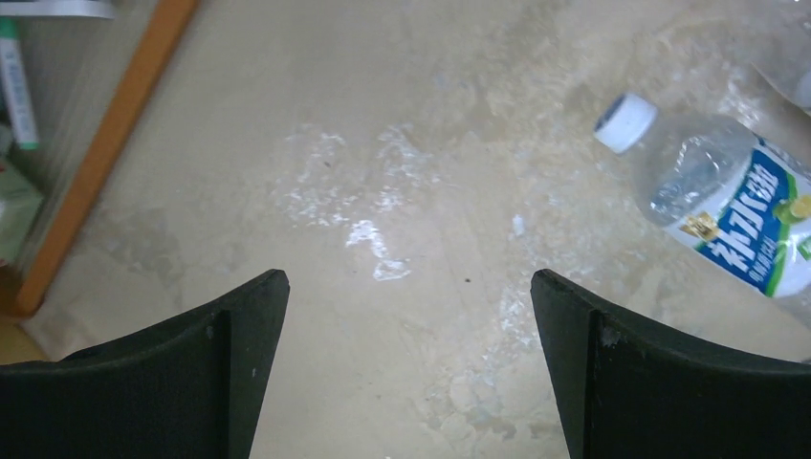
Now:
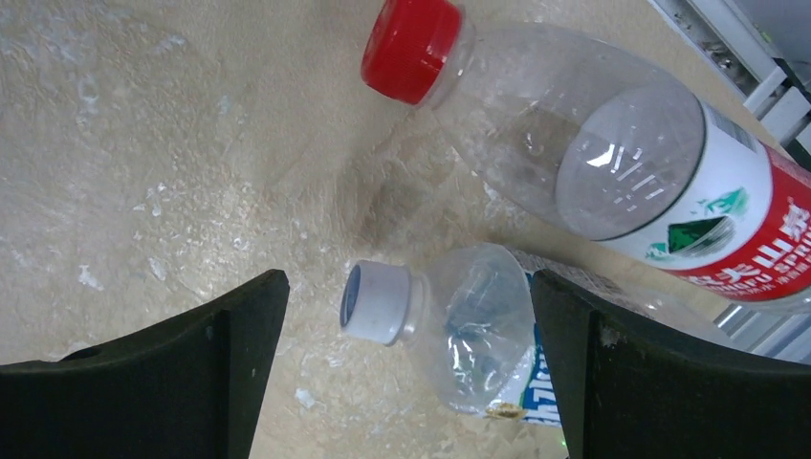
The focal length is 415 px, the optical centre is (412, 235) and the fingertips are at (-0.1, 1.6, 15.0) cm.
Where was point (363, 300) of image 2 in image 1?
[626, 106]
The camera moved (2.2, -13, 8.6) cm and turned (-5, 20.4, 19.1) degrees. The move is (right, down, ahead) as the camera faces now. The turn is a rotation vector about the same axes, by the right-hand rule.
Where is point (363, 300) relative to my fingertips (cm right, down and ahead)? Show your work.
Match in image 1: (626, 106)
Lens distortion: small
Corrected for the turn = (626, 106) rotated by (5, -20.4, -19.1) degrees = (414, 43)
Parallax in y = 43 - 300 = -257 px
Pixels from centre = 43 - 235 = -192 px
Depth = (focal length * move down - pixels from centre * move ahead) / parallax = (415 * (-13) - (-192) * 8.6) / (-257) = (-5395 - (-1651.2)) / (-257) = -3743.8 / (-257) = 14.6 cm
Right of the camera = (x - centre x) * depth / focal length = (363 - 412) * 14.6 / 415 = -1.7 cm
Down from the camera = (y - centre y) * depth / focal length = (300 - 235) * 14.6 / 415 = 2.3 cm
Offset = (right, down, depth) - fingertips = (-1.7, 2.3, 14.6) - (-0.1, 1.6, 15.0) = (-1.6, 0.7, -0.4) cm
Would closing now pinch that exact spot? yes
